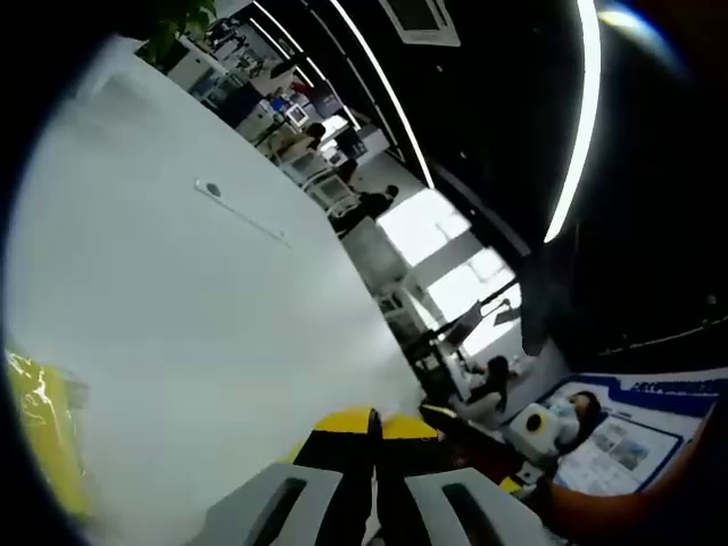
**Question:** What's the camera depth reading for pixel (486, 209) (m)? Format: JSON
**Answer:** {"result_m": 3.84}

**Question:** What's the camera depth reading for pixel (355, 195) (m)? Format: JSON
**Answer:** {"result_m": 3.36}

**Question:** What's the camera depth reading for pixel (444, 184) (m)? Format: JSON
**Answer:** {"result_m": 4.98}

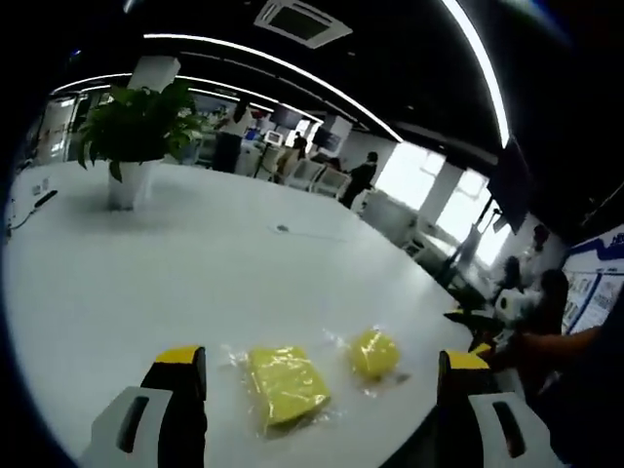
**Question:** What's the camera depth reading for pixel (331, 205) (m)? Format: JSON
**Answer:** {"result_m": 1.20}

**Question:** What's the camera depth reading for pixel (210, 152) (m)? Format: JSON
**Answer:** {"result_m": 2.38}

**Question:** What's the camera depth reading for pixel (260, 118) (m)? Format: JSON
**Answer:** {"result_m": 5.82}

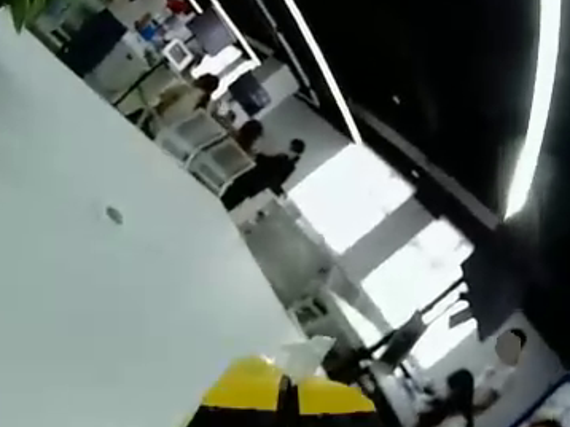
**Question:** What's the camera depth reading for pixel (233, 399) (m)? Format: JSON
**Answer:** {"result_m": 0.09}

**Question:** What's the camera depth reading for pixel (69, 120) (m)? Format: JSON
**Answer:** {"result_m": 0.60}

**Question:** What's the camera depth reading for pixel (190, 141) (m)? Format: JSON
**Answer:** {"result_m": 2.73}

